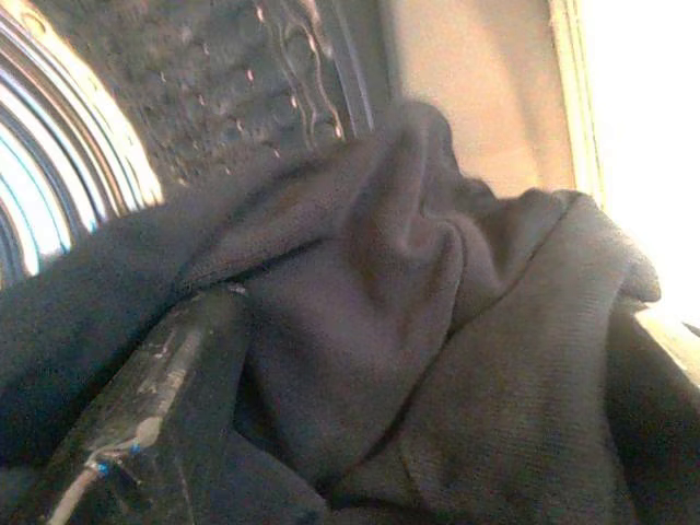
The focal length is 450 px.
> Camera distance of the spot at pixel <152, 432>?
Approx. 2 inches
> From the camera, how far is the spot at pixel <190, 221>?
Approx. 4 inches
> Ranking the spot at pixel <137, 109> and the spot at pixel <540, 457> by distance from the camera, which comes out farther?
The spot at pixel <137, 109>
> From where the camera sits, does the spot at pixel <200, 450> lie nearer than the spot at pixel <14, 129>? True or false?
True
> Does the gap between the lens and the spot at pixel <559, 474> exceed 2 inches? True or false?
True
